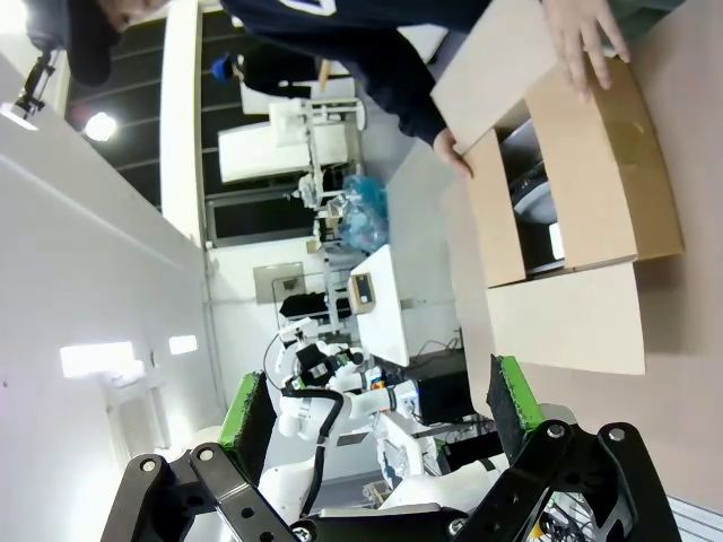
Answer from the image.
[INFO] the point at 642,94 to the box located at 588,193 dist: 171mm
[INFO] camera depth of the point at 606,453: 85mm
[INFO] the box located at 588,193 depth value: 402mm
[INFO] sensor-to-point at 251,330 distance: 4442mm
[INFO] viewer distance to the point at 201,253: 4448mm
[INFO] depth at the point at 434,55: 2450mm
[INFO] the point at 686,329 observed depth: 388mm
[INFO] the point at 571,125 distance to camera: 405mm
